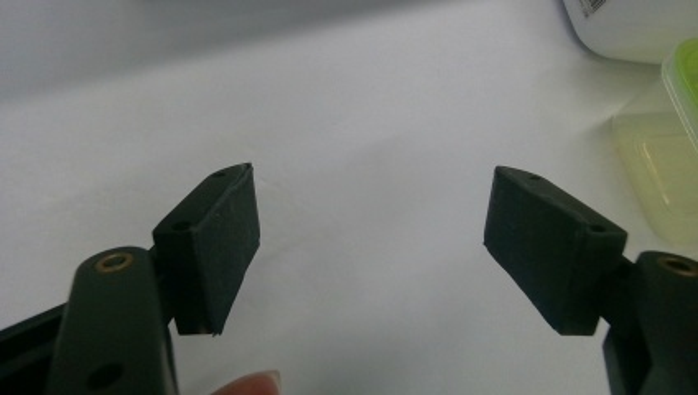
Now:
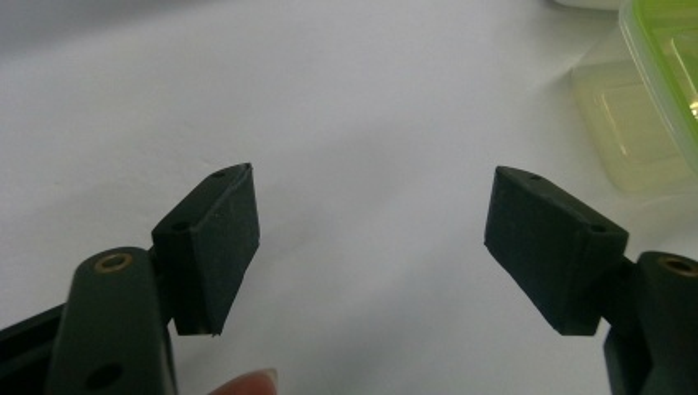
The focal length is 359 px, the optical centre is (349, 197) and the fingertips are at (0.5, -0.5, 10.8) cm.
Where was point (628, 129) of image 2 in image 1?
[670, 178]
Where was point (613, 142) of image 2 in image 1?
[654, 191]
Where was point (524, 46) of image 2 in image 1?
[564, 94]
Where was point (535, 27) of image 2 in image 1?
[576, 76]
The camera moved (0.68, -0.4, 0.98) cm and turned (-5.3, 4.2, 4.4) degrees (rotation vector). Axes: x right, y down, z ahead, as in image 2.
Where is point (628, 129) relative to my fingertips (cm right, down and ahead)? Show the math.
In image 1: (670, 178)
Lens distortion: small
Corrected for the turn = (670, 178) rotated by (5.3, -4.2, -4.4) degrees = (625, 124)
Disparity in y = 124 - 129 = -5 px, too small to triangulate
Depth by eye: about 19.1 cm
Right of the camera: about 15.0 cm
Down from the camera: about -3.7 cm
From the fingertips = (right, down, depth) - fingertips = (15.0, -3.7, 19.1) - (0.5, -0.5, 10.8) = (14.5, -3.2, 8.3) cm
Would closing now pinch that exact spot? no
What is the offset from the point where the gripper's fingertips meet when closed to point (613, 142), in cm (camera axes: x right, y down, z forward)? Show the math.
In image 1: (654, 191)
Lens distortion: small
Corrected for the turn = (654, 191) rotated by (5.3, -4.2, -4.4) degrees = (611, 138)
Disparity in y = 138 - 142 = -4 px, too small to triangulate
Depth by eye: about 19.7 cm
Right of the camera: about 14.7 cm
Down from the camera: about -3.1 cm
From the fingertips = (right, down, depth) - fingertips = (14.7, -3.1, 19.7) - (0.5, -0.5, 10.8) = (14.2, -2.6, 8.9) cm
Would closing now pinch that exact spot? no
